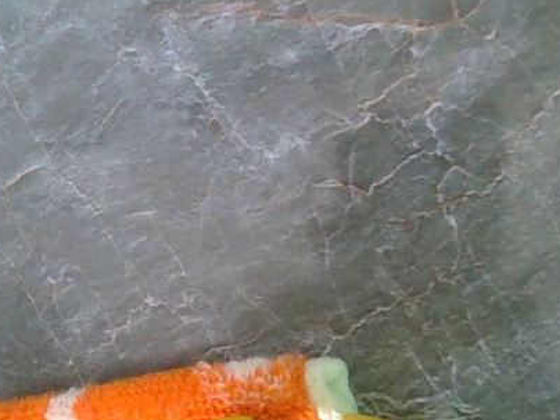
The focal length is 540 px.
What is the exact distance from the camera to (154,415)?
9.7cm

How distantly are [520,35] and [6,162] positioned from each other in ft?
0.316

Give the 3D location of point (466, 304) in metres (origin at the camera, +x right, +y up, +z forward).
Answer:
(0.031, -0.016, 0.090)

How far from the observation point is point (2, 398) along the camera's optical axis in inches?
4.43

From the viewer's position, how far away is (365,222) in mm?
93

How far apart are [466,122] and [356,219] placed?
24 mm

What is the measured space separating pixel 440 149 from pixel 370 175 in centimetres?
1.2

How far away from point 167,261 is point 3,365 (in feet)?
0.144

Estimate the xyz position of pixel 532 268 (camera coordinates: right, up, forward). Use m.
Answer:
(0.041, -0.010, 0.087)

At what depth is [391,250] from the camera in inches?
3.62

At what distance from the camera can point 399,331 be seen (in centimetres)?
9.3

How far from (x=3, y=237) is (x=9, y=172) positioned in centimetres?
1.3

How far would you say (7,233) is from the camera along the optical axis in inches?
4.30

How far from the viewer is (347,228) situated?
9.3cm

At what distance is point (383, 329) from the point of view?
9.3 cm

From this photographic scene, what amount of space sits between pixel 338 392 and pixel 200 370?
0.087 ft

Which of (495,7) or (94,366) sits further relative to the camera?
(94,366)

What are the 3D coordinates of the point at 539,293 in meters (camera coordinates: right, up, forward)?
(0.043, -0.014, 0.087)

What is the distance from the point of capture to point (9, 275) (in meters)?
0.110
